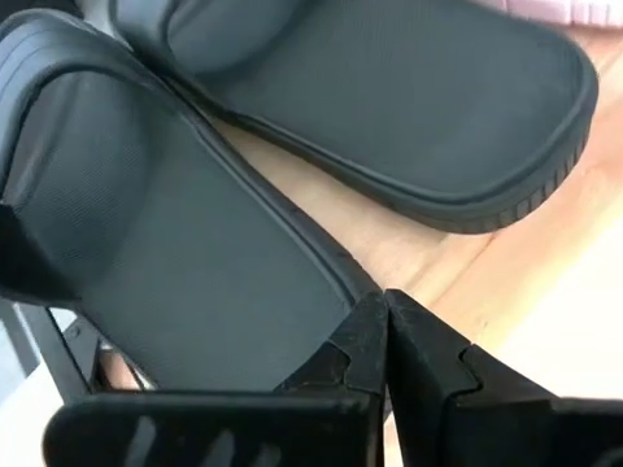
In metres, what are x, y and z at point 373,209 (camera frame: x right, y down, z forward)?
(0.048, -0.018, 0.321)

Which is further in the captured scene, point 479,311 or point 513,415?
point 479,311

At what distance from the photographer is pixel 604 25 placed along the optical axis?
0.300m

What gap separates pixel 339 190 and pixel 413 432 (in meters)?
0.278

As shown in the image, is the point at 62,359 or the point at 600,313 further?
the point at 62,359

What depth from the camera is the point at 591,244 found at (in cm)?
25.6

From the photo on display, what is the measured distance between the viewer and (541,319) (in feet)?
0.831

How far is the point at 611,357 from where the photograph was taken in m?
0.233

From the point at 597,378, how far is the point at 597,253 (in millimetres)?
76

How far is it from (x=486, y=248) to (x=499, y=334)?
0.189 ft

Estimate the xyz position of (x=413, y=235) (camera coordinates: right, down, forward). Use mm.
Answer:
(74, 1, 302)

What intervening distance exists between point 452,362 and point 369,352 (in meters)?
0.013

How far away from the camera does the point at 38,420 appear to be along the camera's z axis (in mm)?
380

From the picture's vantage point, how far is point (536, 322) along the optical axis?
254mm

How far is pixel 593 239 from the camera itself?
256 mm

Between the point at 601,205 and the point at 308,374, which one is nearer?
the point at 308,374

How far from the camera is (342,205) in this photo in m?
0.332

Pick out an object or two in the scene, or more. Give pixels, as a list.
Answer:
- outermost black slide (161, 247)
